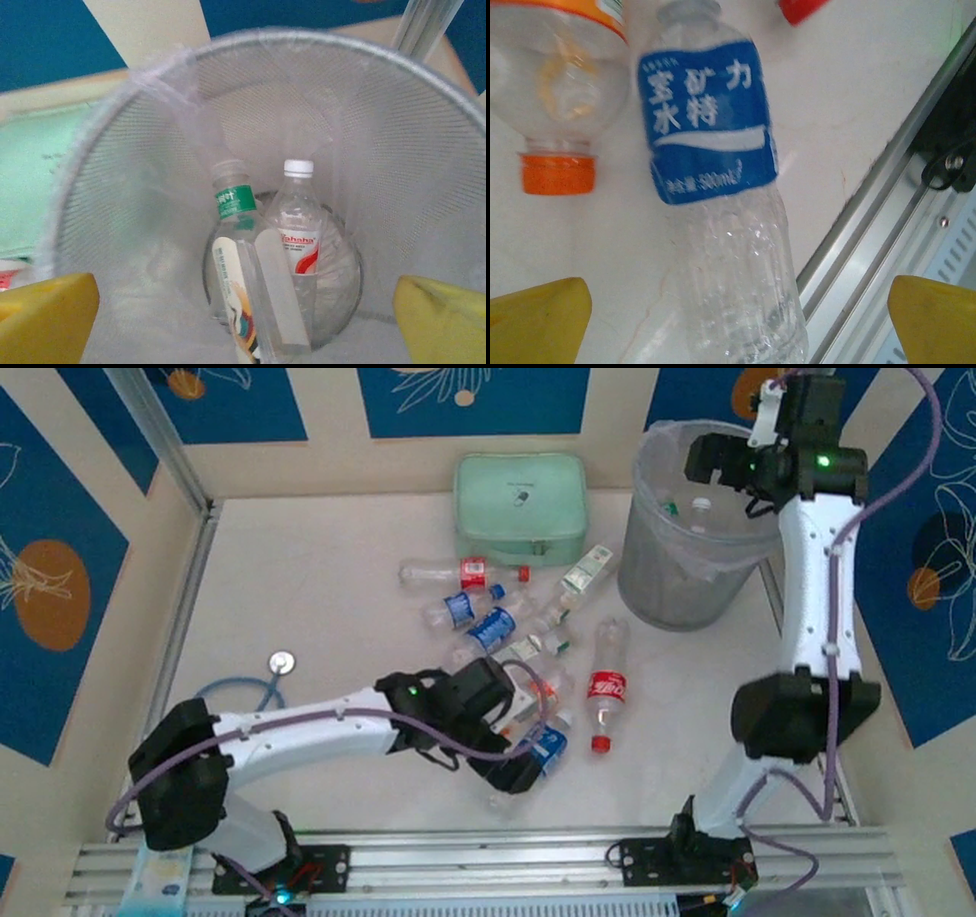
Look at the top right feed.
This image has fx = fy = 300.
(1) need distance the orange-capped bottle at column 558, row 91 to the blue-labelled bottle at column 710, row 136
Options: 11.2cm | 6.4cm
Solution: 6.4cm
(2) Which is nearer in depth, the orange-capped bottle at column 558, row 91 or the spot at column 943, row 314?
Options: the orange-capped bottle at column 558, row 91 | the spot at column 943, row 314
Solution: the spot at column 943, row 314
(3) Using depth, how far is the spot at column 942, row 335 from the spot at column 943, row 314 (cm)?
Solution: 0.5cm
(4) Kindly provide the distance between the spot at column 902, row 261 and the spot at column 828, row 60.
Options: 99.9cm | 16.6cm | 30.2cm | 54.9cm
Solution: 16.6cm
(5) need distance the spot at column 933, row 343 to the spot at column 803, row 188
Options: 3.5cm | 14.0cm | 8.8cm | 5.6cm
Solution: 14.0cm
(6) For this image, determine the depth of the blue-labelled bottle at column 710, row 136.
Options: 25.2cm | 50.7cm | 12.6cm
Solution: 12.6cm
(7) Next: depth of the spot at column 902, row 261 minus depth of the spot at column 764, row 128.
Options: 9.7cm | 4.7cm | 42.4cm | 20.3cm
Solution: 9.7cm
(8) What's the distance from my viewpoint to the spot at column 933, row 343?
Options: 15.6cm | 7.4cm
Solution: 7.4cm
